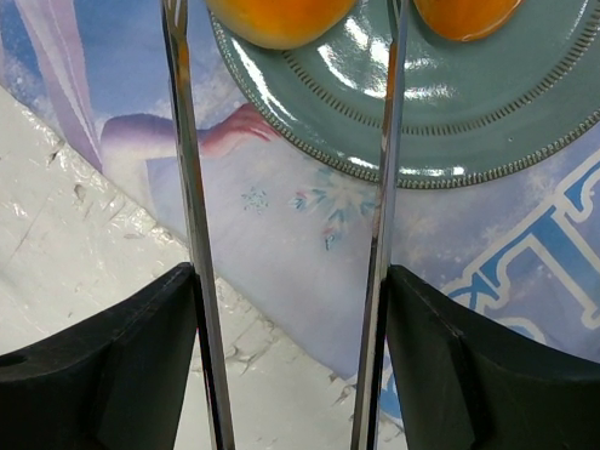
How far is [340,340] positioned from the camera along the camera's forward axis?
0.948ft

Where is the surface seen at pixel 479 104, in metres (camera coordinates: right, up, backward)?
(0.090, 0.060, -0.238)

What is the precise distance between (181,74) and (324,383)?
7.93 inches

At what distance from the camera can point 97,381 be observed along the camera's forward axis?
76 mm

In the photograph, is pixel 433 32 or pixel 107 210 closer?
pixel 433 32

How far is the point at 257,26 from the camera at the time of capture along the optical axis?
197mm

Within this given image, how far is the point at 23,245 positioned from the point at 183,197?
11.0cm

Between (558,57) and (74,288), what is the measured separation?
0.299m

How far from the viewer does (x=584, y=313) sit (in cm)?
27.2

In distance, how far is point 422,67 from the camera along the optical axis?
237 millimetres

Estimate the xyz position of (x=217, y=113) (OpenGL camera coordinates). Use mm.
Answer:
(-45, 61, -258)

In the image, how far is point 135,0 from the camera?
245mm

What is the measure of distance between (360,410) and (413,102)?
18.9 cm

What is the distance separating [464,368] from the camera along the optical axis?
78 millimetres

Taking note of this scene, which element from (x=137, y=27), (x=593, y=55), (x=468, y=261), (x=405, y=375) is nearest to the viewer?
(x=405, y=375)

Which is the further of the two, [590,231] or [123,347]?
[590,231]

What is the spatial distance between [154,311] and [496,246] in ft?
0.700

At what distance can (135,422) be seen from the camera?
0.303ft

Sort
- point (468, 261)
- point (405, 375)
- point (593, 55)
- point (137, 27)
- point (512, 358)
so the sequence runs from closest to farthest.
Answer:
point (512, 358) < point (405, 375) < point (593, 55) < point (137, 27) < point (468, 261)

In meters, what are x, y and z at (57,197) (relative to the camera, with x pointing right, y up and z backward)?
(-0.144, 0.017, -0.279)

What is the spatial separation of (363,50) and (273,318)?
0.160 m

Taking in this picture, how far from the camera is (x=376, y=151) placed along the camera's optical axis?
0.810 ft
